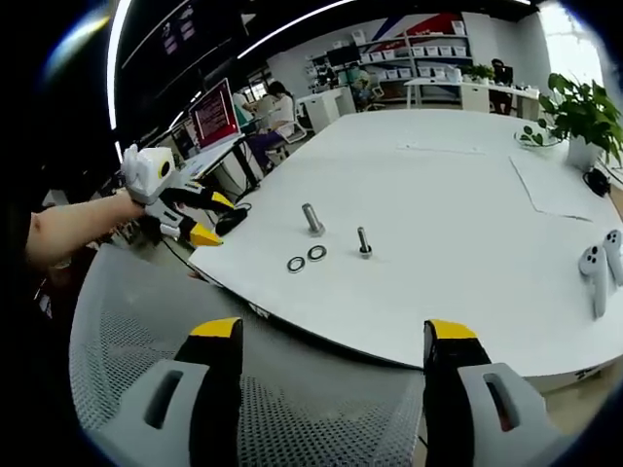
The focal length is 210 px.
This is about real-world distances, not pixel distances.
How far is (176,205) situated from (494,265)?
51.7cm

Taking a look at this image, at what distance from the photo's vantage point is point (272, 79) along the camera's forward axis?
454.1cm

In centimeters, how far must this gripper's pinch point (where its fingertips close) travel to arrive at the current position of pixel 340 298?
17.2

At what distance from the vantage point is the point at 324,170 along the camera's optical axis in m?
0.622

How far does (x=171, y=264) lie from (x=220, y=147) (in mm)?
2372

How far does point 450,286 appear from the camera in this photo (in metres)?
0.246

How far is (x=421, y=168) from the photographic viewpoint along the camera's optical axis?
1.554ft

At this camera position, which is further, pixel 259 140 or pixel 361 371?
pixel 259 140

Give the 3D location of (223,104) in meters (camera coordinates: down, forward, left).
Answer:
(-0.495, 0.608, 0.393)

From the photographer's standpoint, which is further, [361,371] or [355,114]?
[355,114]

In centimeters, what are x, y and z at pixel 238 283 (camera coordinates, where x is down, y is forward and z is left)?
(10.3, 38.0, 17.4)

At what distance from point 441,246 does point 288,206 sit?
37.9 cm

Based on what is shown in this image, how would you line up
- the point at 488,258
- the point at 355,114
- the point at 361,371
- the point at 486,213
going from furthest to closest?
the point at 355,114
the point at 486,213
the point at 488,258
the point at 361,371

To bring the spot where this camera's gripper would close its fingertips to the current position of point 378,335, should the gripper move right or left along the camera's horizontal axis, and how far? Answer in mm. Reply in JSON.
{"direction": "right", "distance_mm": 57}

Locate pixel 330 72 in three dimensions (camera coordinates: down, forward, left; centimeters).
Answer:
(-378.1, 376.3, -11.9)

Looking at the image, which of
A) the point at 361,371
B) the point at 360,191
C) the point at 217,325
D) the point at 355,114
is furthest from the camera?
the point at 355,114

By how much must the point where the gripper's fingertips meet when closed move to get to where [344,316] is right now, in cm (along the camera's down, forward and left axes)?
(6.2, 14.3, -1.5)

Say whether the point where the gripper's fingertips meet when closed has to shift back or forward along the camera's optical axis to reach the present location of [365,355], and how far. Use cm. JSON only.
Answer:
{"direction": "forward", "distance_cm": 9.6}

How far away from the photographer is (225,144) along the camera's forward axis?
0.674m

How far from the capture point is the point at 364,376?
0.637 feet

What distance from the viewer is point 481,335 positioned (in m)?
0.179

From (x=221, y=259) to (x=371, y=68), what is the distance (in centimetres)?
609.7

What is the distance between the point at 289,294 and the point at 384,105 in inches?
212.31

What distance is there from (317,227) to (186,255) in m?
2.539

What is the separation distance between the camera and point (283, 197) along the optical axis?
1.890 ft

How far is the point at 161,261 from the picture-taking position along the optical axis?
2.360 meters
